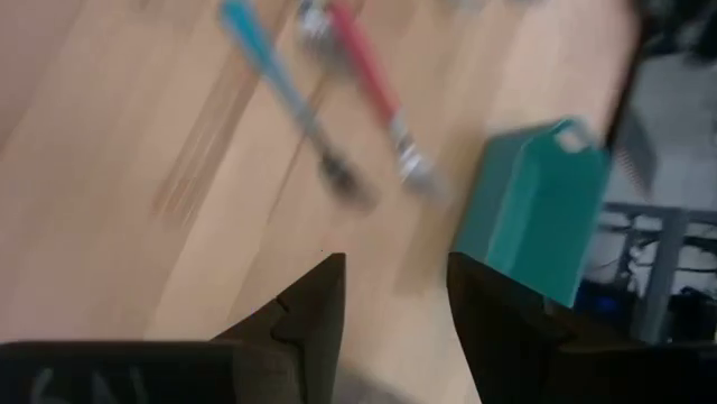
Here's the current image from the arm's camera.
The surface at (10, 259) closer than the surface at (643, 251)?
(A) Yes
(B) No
(A)
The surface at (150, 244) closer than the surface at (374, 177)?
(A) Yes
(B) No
(A)
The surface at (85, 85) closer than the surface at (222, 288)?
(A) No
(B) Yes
(B)
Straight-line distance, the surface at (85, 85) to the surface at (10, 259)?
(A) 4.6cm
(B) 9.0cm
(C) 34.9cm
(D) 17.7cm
(B)
